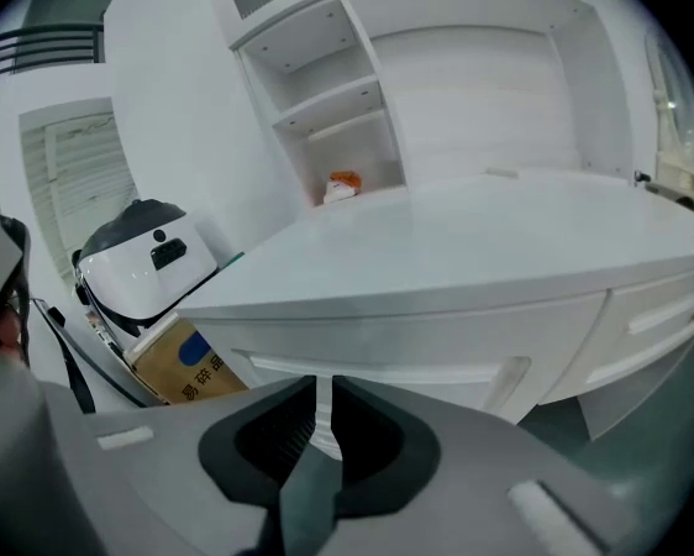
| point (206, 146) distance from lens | 594 mm |
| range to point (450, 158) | 483 mm |
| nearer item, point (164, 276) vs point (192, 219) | point (164, 276) |
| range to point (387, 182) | 557 mm |
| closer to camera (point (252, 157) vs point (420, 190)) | point (420, 190) |
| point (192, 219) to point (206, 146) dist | 411 mm |
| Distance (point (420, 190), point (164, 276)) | 840 mm |
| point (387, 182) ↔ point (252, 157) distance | 508 mm |
